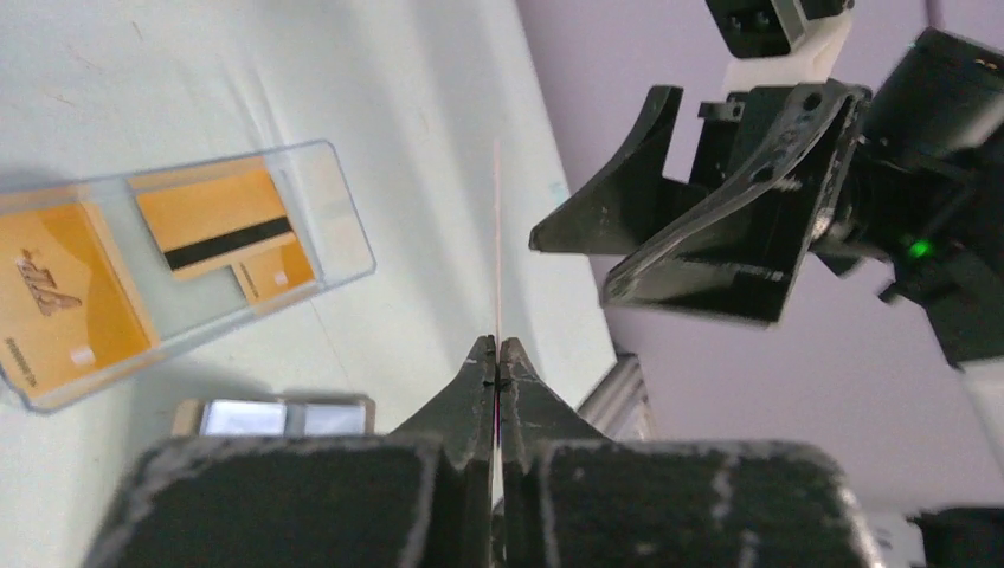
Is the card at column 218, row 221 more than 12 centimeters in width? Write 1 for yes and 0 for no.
0
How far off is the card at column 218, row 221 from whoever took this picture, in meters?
~0.335 meters
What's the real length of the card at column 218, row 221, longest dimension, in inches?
~3.4 inches
